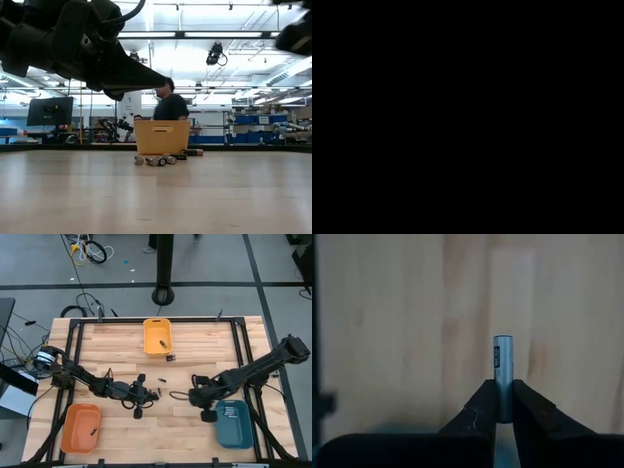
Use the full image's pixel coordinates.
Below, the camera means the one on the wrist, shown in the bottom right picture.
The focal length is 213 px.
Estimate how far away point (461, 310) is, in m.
0.218
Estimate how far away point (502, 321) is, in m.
0.213
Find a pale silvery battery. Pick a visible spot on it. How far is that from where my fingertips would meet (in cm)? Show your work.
Where the fingertips would meet: pixel (501, 388), depth ≈ 10.9 cm
Pale silvery battery: pixel (503, 361), depth ≈ 10.5 cm
Forward = object depth - fingertip depth = 10.5 - 10.9 = -0.4 cm
Right of the fingertips ≈ 0.1 cm
Down from the fingertips ≈ -1.4 cm
Distance = sqrt(forward^2 + right^2 + down^2) = sqrt((-0.4)^2 + 0.1^2 + (-1.4)^2) = 1.5 cm
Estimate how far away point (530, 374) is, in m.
0.214
